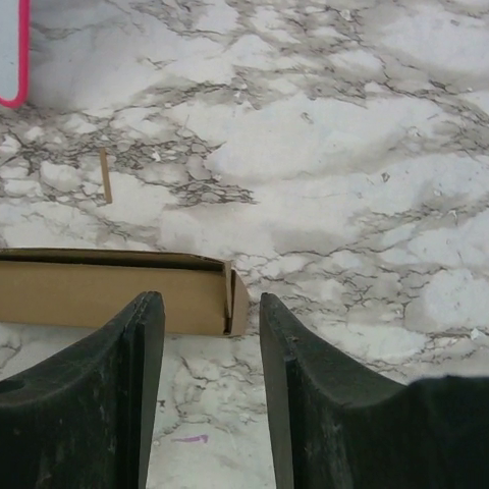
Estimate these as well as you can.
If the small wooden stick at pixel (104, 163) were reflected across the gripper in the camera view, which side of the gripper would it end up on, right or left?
right
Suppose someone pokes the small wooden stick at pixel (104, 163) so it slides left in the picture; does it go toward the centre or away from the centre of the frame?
away from the centre
